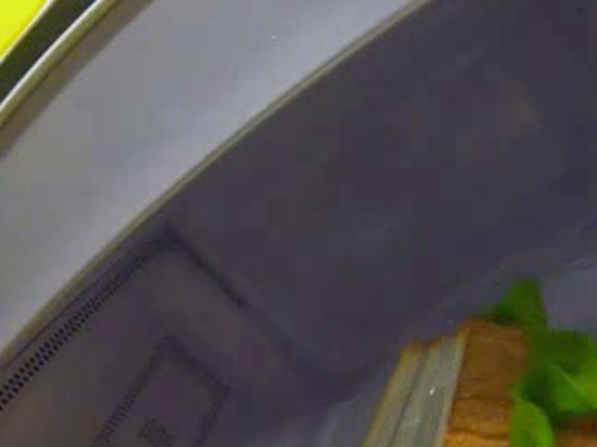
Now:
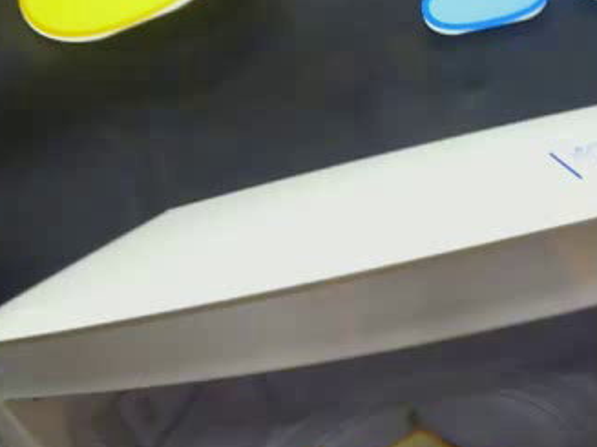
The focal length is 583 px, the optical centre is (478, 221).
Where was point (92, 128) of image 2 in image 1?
hidden
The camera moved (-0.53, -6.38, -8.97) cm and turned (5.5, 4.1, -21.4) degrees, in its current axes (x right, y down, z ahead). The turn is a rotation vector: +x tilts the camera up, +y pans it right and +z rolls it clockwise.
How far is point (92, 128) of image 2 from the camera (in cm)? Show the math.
Match in image 1: hidden, so can't triangulate
Depth ≈ 45.5 cm
